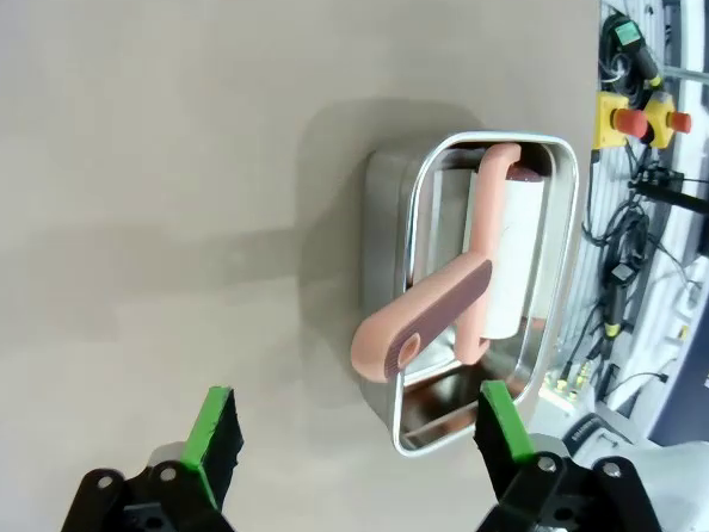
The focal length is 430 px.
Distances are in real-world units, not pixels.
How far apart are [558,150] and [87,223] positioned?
0.241m

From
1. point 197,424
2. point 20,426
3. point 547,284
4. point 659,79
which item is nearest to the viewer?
point 197,424

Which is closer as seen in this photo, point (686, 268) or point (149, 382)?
point (149, 382)

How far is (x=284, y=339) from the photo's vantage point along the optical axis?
0.233 metres

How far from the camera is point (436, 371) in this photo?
30.1cm

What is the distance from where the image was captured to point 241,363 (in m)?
0.223

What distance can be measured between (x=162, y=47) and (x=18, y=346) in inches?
5.91

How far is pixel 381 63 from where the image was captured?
206 millimetres

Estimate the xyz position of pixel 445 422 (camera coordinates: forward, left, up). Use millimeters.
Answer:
(263, -59, -101)

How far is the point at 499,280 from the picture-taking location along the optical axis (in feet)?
0.800

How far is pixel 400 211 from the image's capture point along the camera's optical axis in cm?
19.4

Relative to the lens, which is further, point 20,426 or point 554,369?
point 554,369

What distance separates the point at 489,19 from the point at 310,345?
8.90 inches

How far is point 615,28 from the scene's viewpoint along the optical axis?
487mm

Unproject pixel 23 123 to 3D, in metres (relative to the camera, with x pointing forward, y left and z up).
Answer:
(0.132, 0.134, 0.059)

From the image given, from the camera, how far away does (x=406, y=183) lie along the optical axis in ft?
0.604

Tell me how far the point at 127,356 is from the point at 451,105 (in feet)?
0.728

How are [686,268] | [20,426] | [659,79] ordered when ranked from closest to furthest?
[20,426] → [659,79] → [686,268]

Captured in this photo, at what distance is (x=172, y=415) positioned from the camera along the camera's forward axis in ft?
0.694

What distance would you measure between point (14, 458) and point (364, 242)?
0.763ft

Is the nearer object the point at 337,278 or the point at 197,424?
the point at 197,424

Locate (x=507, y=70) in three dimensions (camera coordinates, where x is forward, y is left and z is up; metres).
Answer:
(0.250, -0.099, 0.127)

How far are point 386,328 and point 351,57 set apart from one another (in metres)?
0.134
